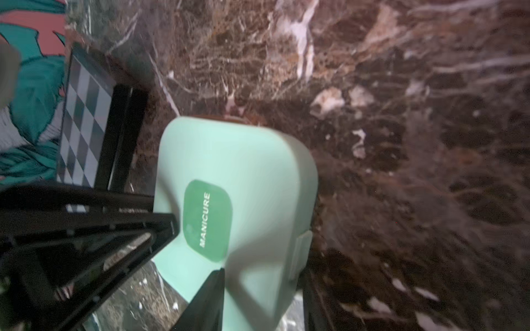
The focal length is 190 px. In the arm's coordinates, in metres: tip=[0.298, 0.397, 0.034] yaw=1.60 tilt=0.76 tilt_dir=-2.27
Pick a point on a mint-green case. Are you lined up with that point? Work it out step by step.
Mint-green case: pixel (238, 173)
Spot straight below the gripper: (263, 276)
Error right in the picture ≈ -0.009 m
Error up in the picture ≈ 0.048 m
Picture right, in the arm's axes = (cos(yaw), sin(yaw)) = (cos(1.60), sin(1.60)) = (-0.029, 1.000)
Picture up, in the arm's axes = (-sin(yaw), cos(yaw)) = (-1.000, -0.029)
Move = error right · picture right + error up · picture up = -0.009 · (-0.029, 1.000) + 0.048 · (-1.000, -0.029) = (-0.048, -0.010) m
New position = tip + move = (0.298, 0.397) + (-0.048, -0.010) = (0.250, 0.387) m
Distance to move = √((-0.048)² + (-0.010)²) = 0.049 m
Lined up (within 0.02 m)? 0.049 ≥ 0.02, so no
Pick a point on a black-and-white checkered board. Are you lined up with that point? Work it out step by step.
Black-and-white checkered board: pixel (87, 107)
Spot straight below the gripper: (263, 276)
Error right in the picture ≈ -0.218 m
Error up in the picture ≈ 0.114 m
Picture right, in the arm's axes = (cos(yaw), sin(yaw)) = (cos(1.60), sin(1.60)) = (-0.029, 1.000)
Picture up, in the arm's axes = (-sin(yaw), cos(yaw)) = (-1.000, -0.029)
Move = error right · picture right + error up · picture up = -0.218 · (-0.029, 1.000) + 0.114 · (-1.000, -0.029) = (-0.108, -0.221) m
New position = tip + move = (0.298, 0.397) + (-0.108, -0.221) = (0.190, 0.176) m
Distance to move = √((-0.108)² + (-0.221)²) = 0.246 m
Lined up (within 0.02 m)? 0.246 ≥ 0.02, so no
